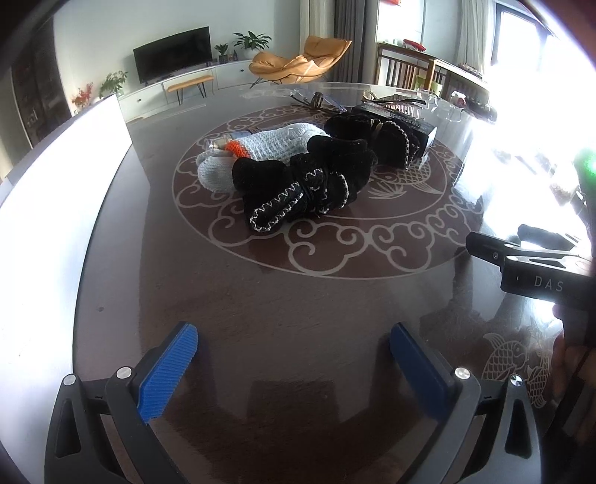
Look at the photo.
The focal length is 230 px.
How far away from the viewer does point <373, 243> sit? I need it in inches. Answer: 5.6 in.
How far does point <476, 331> lie from the point of view of this shot? I need it in inches. Answer: 4.1 in.
How far is point <253, 423> from me, looking through this camera? I need it in inches. Answer: 3.4 in.
Tell me how far into the scene point <219, 447> sits, measured from the camera. I need it in inches. Answer: 3.0 in.
Give me the range from the camera to point <289, 421>. I need it in inches. Answer: 3.4 in.
farther from camera: point <399, 414> or point <367, 257>? Answer: Point <367, 257>.
